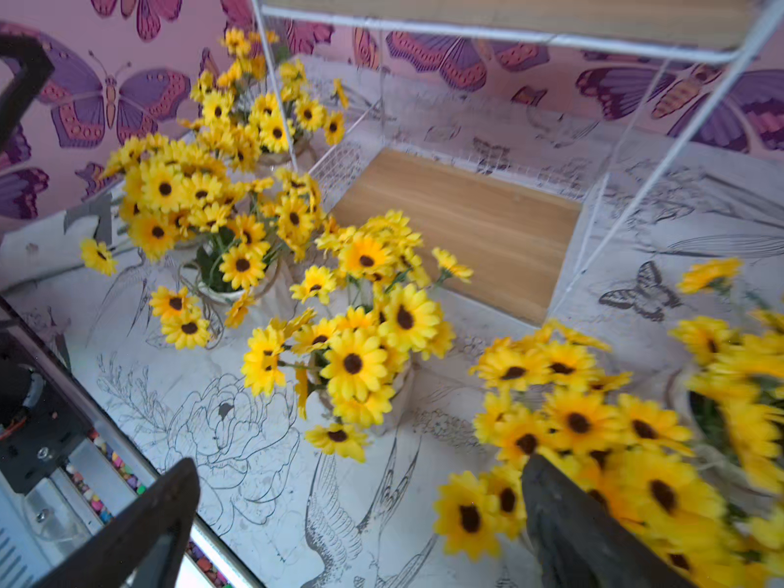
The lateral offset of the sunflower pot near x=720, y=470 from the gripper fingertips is 8.9 in to the right.
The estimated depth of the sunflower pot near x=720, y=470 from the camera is 8.3 in.
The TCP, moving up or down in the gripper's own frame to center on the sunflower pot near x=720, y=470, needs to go 4.0 in down.
